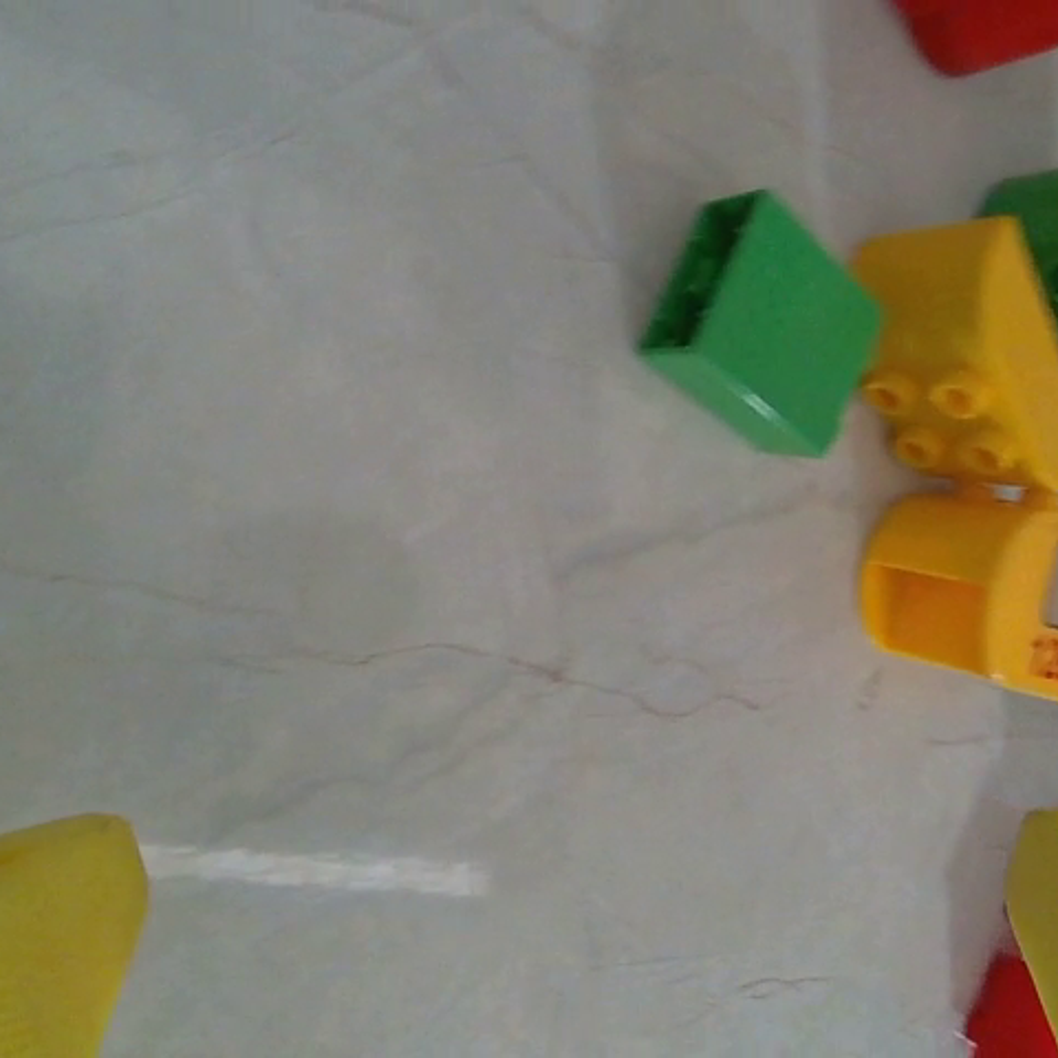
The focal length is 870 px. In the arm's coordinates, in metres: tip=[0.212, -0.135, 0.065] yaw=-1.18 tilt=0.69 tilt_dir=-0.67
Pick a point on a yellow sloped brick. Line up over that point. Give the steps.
Yellow sloped brick: pixel (975, 353)
Going straight down, the gripper lands at: (381, 724)
Gap right in the picture ~ 0.104 m
Gap up in the picture ~ 0.058 m
Picture right, in the arm's axes = (cos(yaw), sin(yaw)) = (cos(-1.18), sin(-1.18)) = (0.381, -0.925)
Picture up, in the arm's axes = (-sin(yaw), cos(yaw)) = (0.925, 0.381)
Move = gap right * picture right + gap up * picture up = 0.104 * (0.381, -0.925) + 0.058 * (0.925, 0.381) = (0.093, -0.074) m
Goal = tip + move = (0.212, -0.135) + (0.093, -0.074) = (0.305, -0.209) m
Length of the move = sqrt(0.093**2 + (-0.074)**2) = 0.119 m
Lined up already (within 0.02 m)? 0.119 >= 0.02, so no
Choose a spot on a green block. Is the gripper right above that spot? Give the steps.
Green block: pixel (761, 322)
Going straight down, the gripper lands at: (381, 724)
Gap right in the picture ~ 0.062 m
Gap up in the picture ~ 0.062 m
Picture right, in the arm's axes = (cos(yaw), sin(yaw)) = (cos(-1.18), sin(-1.18)) = (0.381, -0.925)
Picture up, in the arm's axes = (-sin(yaw), cos(yaw)) = (0.925, 0.381)
Move = gap right * picture right + gap up * picture up = 0.062 * (0.381, -0.925) + 0.062 * (0.925, 0.381) = (0.081, -0.034) m
Goal = tip + move = (0.212, -0.135) + (0.081, -0.034) = (0.293, -0.169) m
Length of the move = sqrt(0.081**2 + (-0.034)**2) = 0.088 m
Lined up (within 0.02 m)? 0.088 >= 0.02, so no
